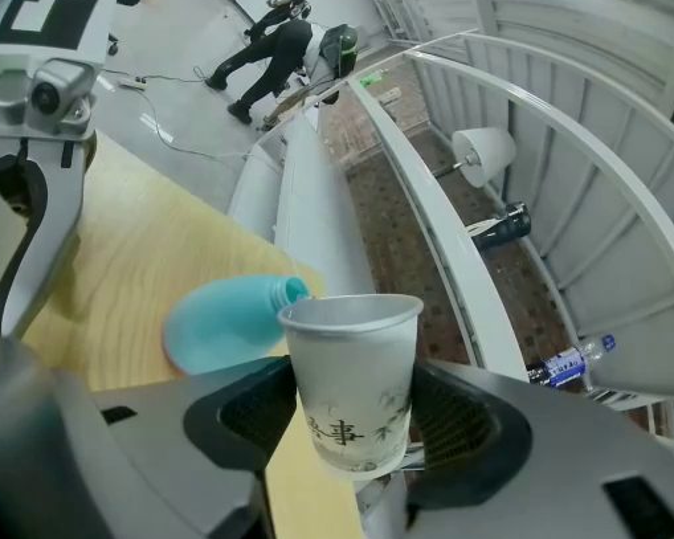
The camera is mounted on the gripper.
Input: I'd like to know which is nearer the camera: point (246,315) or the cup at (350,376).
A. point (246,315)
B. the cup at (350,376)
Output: B
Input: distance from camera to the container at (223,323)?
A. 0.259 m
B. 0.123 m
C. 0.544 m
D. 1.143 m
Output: B
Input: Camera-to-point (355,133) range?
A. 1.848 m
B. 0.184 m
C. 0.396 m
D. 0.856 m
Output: A
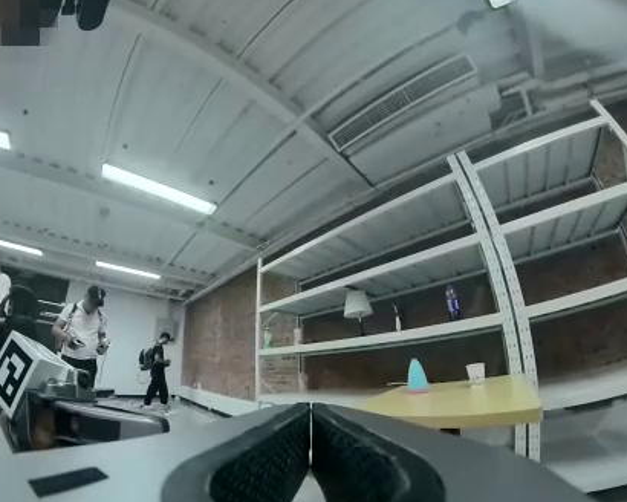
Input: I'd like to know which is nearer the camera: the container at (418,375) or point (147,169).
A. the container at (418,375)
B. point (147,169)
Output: A
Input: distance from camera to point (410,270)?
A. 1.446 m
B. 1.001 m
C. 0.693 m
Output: A
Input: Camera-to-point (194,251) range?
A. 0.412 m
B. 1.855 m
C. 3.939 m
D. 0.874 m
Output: C
